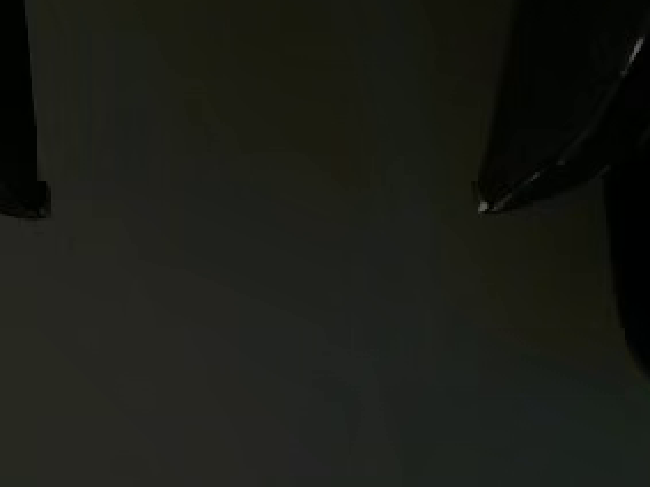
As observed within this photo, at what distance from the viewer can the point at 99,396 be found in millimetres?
130

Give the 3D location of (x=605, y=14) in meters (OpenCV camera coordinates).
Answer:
(0.024, -0.020, 0.085)

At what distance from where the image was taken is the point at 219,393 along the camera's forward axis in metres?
0.131

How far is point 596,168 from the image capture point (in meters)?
0.095

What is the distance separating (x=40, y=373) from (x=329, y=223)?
0.048m

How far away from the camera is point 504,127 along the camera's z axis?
10.7 centimetres

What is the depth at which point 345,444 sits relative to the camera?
13.1cm

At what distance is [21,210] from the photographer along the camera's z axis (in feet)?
0.309

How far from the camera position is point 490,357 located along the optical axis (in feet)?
0.439

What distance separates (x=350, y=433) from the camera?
131 millimetres

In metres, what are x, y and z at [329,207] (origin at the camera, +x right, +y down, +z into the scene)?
(0.000, -0.005, 0.138)

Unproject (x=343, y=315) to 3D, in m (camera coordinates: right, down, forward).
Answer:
(0.002, 0.011, 0.135)

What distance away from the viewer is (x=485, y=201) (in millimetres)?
111
